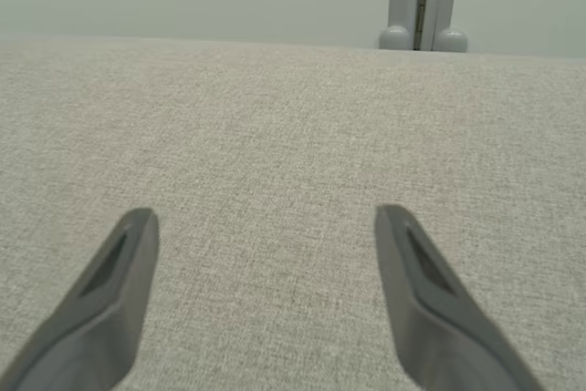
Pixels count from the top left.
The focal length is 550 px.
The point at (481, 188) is 0.0 centimeters above the tabletop.
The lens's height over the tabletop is 15.1 centimeters.
